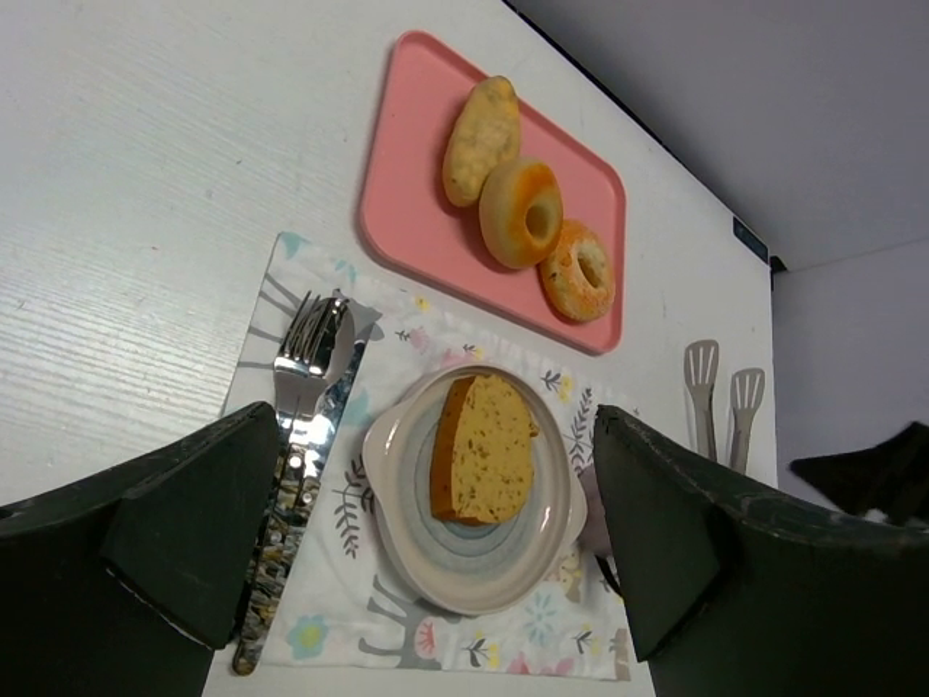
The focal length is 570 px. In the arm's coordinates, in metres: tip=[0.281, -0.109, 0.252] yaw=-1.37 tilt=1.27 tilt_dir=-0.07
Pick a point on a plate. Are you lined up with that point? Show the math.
Plate: pixel (469, 569)
Spot straight below the gripper: (182, 471)
Gap right in the image ≈ 0.206 m
Gap up in the image ≈ -0.062 m
Image right, in the arm's axes = (cos(yaw), sin(yaw)) = (cos(-1.37), sin(-1.37)) = (0.199, -0.980)
Image up, in the arm's axes = (-sin(yaw), cos(yaw)) = (0.980, 0.199)
Move = gap right * image right + gap up * image up = 0.206 * (0.199, -0.980) + (-0.062) * (0.980, 0.199) = (-0.020, -0.214) m
Goal = tip + move = (0.281, -0.109) + (-0.020, -0.214) = (0.261, -0.323) m
Length of the move = sqrt((-0.020)^2 + (-0.214)^2) = 0.215 m
Lined up (within 0.02 m)? 0.215 >= 0.02, so no
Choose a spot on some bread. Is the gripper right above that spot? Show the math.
Bread: pixel (482, 472)
Spot straight below the gripper: (182, 471)
Gap right in the image ≈ 0.196 m
Gap up in the image ≈ 0.007 m
Image right, in the arm's axes = (cos(yaw), sin(yaw)) = (cos(-1.37), sin(-1.37)) = (0.199, -0.980)
Image up, in the arm's axes = (-sin(yaw), cos(yaw)) = (0.980, 0.199)
Move = gap right * image right + gap up * image up = 0.196 * (0.199, -0.980) + 0.007 * (0.980, 0.199) = (0.046, -0.191) m
Goal = tip + move = (0.281, -0.109) + (0.046, -0.191) = (0.327, -0.300) m
Length of the move = sqrt(0.046^2 + (-0.191)^2) = 0.196 m
Lined up (within 0.02 m)? 0.196 >= 0.02, so no
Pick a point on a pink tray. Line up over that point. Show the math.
Pink tray: pixel (424, 235)
Spot straight below the gripper: (182, 471)
Gap right in the image ≈ 0.157 m
Gap up in the image ≈ 0.195 m
Image right, in the arm's axes = (cos(yaw), sin(yaw)) = (cos(-1.37), sin(-1.37)) = (0.199, -0.980)
Image up, in the arm's axes = (-sin(yaw), cos(yaw)) = (0.980, 0.199)
Move = gap right * image right + gap up * image up = 0.157 * (0.199, -0.980) + 0.195 * (0.980, 0.199) = (0.222, -0.115) m
Goal = tip + move = (0.281, -0.109) + (0.222, -0.115) = (0.503, -0.224) m
Length of the move = sqrt(0.222^2 + (-0.115)^2) = 0.250 m
Already lined up (within 0.02 m)? 0.250 >= 0.02, so no
